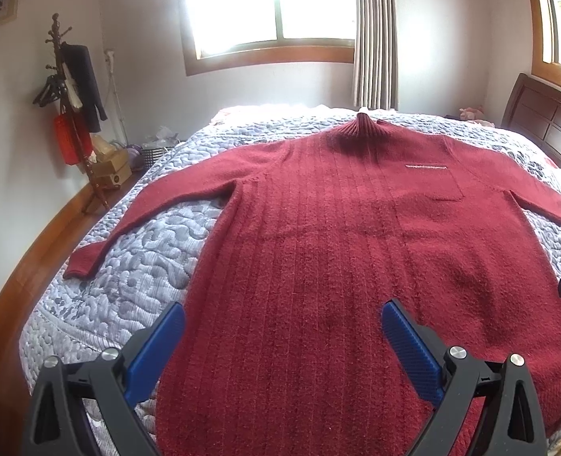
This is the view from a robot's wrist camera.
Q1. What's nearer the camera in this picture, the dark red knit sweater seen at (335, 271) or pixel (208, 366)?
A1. pixel (208, 366)

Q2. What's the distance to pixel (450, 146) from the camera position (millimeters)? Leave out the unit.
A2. 399

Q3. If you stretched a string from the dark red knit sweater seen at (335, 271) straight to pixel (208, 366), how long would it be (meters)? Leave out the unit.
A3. 0.143

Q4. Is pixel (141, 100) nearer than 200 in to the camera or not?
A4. Yes

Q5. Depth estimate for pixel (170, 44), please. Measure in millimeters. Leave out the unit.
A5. 1628

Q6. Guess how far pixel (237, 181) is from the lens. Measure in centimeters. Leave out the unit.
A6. 34.0

